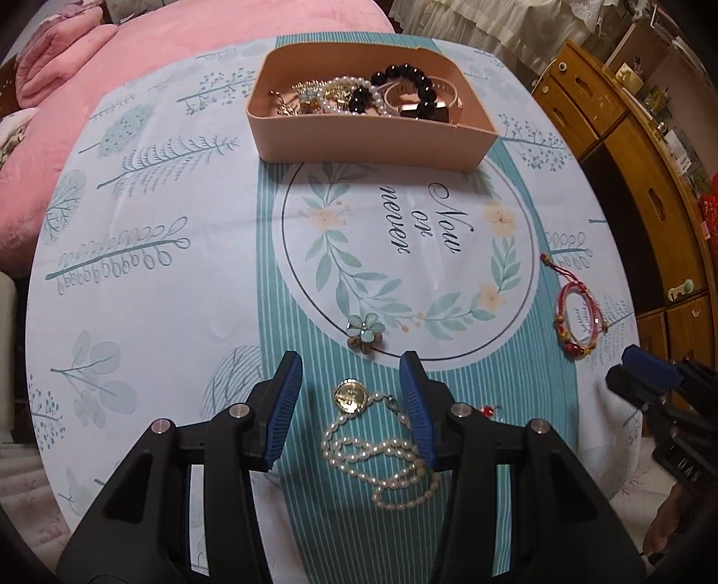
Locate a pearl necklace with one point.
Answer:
[381, 453]

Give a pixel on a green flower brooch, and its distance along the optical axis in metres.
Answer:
[365, 332], 0.160 metres

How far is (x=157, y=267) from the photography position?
0.16m

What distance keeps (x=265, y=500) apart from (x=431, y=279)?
0.580ft

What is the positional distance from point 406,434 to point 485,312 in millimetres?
94

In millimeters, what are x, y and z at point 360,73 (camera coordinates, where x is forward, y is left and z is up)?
(219, -8, 211)

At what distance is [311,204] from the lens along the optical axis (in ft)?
0.60

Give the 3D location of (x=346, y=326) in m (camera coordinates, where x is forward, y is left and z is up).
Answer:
(0.160, 0.003, -0.025)

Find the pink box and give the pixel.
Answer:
[372, 139]

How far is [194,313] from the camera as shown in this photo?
0.15 meters

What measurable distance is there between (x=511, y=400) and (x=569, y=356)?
71mm

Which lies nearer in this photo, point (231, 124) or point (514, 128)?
point (231, 124)

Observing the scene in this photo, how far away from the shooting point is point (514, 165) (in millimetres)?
216

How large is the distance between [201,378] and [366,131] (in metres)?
0.19

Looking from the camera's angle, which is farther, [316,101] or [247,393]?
[316,101]

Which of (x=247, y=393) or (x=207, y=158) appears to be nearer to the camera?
(x=247, y=393)

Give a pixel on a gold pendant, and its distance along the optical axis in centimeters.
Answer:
(349,396), 14.6 centimeters

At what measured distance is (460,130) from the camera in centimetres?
15.8

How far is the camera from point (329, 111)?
7.71 inches

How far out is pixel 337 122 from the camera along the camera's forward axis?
155 millimetres

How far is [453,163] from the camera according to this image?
7.65 inches
